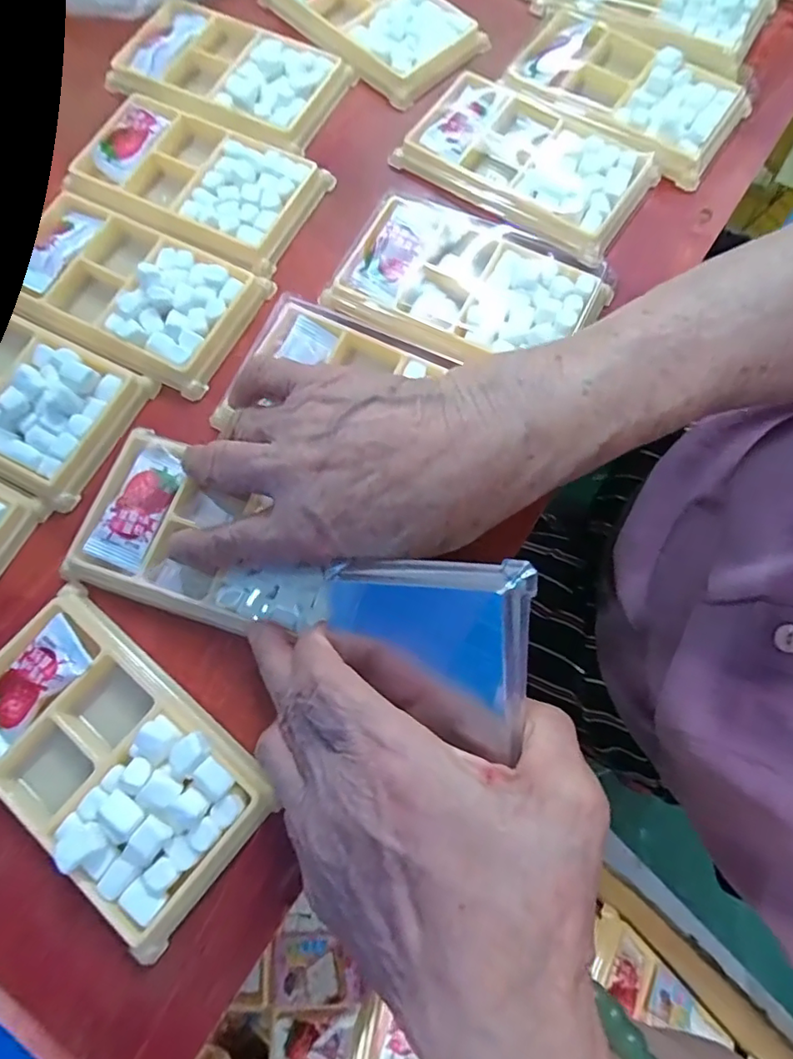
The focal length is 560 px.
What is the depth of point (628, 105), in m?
0.330
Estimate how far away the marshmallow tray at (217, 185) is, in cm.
32.3
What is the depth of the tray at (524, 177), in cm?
32.2
